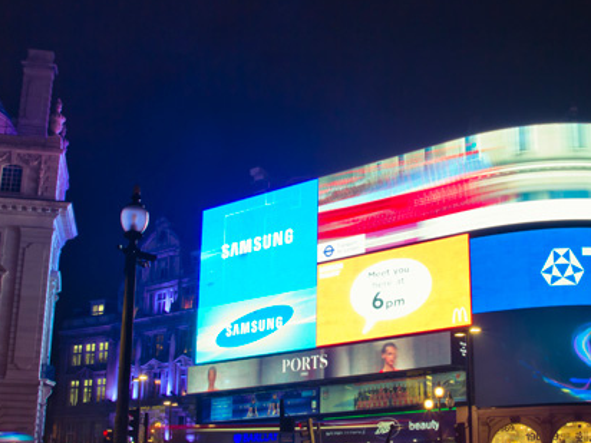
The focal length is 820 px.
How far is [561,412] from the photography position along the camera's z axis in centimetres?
3940

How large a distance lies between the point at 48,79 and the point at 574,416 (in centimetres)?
3883

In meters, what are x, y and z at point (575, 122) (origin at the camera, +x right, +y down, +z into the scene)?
(15.38, -5.46, 43.68)

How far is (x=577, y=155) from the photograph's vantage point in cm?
4316

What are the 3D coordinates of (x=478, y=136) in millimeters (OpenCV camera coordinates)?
(10227, -4741, 45066)

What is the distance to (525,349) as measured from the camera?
40.7 meters

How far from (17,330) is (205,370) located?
38.1 ft

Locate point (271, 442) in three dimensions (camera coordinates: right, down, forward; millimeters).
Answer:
(-1001, 9616, 35636)

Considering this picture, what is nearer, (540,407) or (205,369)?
(540,407)

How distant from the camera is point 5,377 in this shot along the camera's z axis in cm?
4768

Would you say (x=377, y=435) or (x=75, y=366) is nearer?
(x=377, y=435)

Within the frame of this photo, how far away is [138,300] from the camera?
68192 mm

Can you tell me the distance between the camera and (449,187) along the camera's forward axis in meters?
45.3

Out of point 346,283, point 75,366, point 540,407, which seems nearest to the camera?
point 540,407

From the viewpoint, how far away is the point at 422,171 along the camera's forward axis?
46.9 m

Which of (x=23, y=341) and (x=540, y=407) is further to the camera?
(x=23, y=341)

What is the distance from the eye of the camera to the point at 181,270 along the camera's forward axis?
2606 inches

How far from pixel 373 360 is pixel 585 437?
12018 millimetres

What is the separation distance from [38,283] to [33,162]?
7.50 meters

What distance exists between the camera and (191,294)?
65.1 meters

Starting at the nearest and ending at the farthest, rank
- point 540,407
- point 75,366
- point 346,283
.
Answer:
1. point 540,407
2. point 346,283
3. point 75,366

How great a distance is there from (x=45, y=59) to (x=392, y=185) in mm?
24754

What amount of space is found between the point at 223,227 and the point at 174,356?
1442cm
